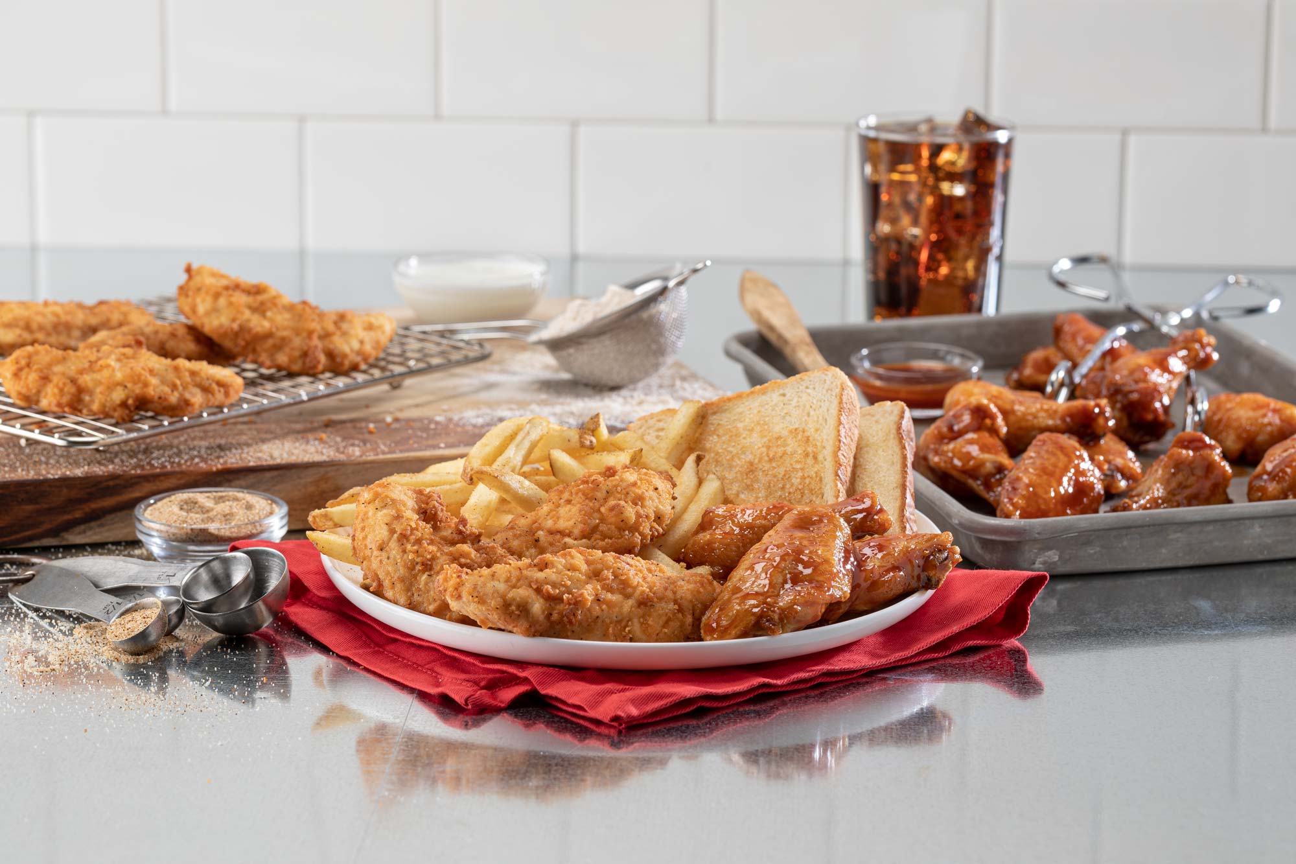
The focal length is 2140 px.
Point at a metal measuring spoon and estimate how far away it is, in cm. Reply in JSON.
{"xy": [91, 605], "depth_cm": 92.7}
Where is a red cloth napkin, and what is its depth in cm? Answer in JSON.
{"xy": [652, 689], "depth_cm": 85.4}
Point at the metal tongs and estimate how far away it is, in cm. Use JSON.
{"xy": [1148, 322], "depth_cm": 128.4}
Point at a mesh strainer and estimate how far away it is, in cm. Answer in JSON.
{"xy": [609, 334], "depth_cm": 122.4}
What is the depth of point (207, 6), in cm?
178.0
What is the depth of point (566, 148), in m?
1.82
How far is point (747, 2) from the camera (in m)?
1.78
